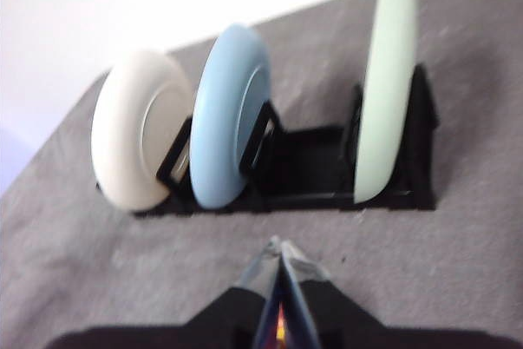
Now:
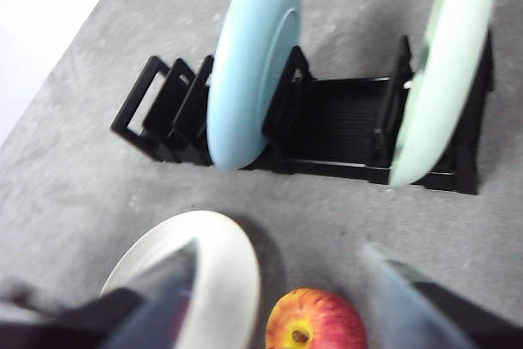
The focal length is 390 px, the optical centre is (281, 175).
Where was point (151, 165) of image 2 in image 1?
[134, 221]
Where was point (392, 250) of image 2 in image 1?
[366, 267]
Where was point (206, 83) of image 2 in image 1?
[189, 140]
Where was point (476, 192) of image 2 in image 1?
[434, 208]
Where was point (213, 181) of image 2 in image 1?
[195, 228]
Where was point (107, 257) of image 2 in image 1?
[87, 313]
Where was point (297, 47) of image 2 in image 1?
[267, 102]
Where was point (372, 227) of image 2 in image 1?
[346, 249]
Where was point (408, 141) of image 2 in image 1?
[363, 146]
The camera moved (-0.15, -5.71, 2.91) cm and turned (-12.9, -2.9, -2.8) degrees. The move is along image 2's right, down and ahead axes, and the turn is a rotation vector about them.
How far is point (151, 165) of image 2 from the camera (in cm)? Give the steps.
In image 1: (134, 221)
Lens distortion: small
Without the rotation = (134, 221) rotated by (12.9, 2.9, 2.8) degrees = (156, 126)
Shift in y = 126 - 165 = -39 px
Pixels from centre = 126 - 175 = -49 px
Depth = (focal length × move down - pixels from centre × move ahead) / shift = (390 × (-5.71) - (-49) × 2.91) / (-39) = (-2226.9 - (-142.59)) / (-39) = -2084.31 / (-39) = 53.4 cm
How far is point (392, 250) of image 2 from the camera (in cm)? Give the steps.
In image 1: (366, 267)
Lens distortion: small
Without the rotation = (366, 267) rotated by (12.9, 2.9, 2.8) degrees = (382, 183)
Shift in y = 183 - 250 = -67 px
Pixels from centre = 183 - 175 = 8 px
Depth = (focal length × move down - pixels from centre × move ahead) / shift = (390 × (-5.71) - 8 × 2.91) / (-67) = (-2226.9 - 23.28) / (-67) = -2250.18 / (-67) = 33.6 cm
